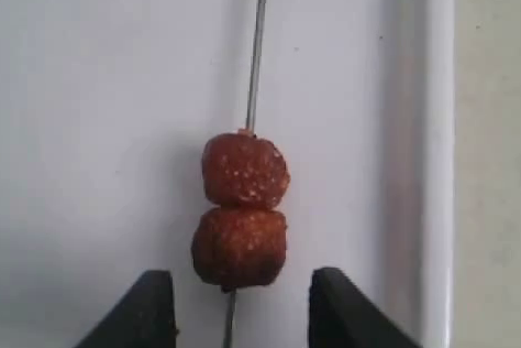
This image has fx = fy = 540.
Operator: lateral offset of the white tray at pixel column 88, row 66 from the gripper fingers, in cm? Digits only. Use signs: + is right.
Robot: -5.4
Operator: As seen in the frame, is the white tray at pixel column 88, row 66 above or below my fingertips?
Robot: above
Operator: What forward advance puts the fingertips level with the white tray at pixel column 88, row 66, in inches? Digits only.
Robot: 3.7
